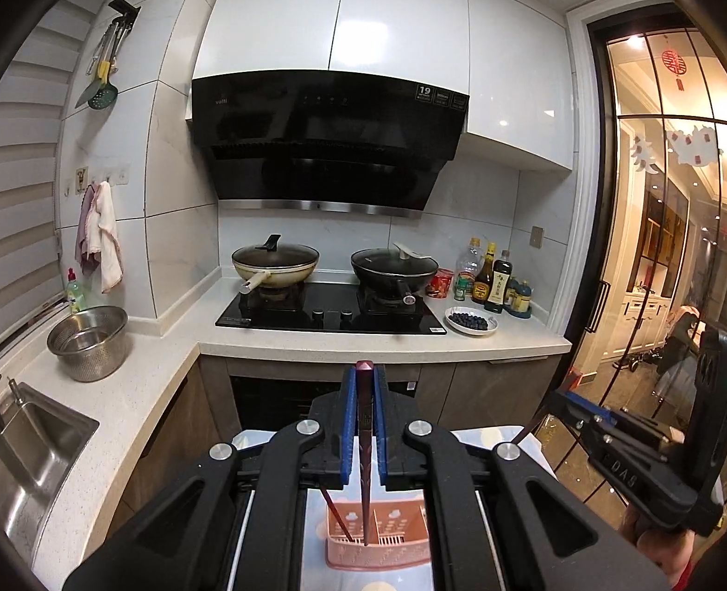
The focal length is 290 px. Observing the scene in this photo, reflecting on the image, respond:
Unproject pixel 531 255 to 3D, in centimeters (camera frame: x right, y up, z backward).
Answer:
(78.7, 18.7, -116.6)

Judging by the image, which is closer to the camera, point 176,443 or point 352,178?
point 176,443

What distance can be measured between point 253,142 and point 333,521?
0.982 m

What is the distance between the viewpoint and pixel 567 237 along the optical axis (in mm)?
920

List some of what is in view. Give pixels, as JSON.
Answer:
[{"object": "sink", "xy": [35, 451]}, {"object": "dark red chopstick", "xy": [364, 442]}, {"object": "steel colander", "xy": [88, 342]}, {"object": "glass door", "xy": [665, 275]}, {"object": "pink perforated utensil holder", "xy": [378, 551]}]

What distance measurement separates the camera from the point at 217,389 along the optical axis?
2.598ft

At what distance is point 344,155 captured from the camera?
0.948m

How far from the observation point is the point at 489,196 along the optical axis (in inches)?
49.40

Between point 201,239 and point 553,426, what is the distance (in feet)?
6.383

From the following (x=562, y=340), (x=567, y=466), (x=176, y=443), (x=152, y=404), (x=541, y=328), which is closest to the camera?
(x=152, y=404)

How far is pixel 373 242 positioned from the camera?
127.2 centimetres

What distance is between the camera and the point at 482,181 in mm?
1223

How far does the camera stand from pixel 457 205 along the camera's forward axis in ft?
4.115

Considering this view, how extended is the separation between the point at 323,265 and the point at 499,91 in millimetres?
1038

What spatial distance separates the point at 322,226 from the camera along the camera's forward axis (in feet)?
4.006

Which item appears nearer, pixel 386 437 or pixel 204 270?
pixel 386 437

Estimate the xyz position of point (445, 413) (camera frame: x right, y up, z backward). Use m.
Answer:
(0.296, -0.423, -0.933)

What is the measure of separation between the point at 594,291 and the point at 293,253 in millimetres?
1174
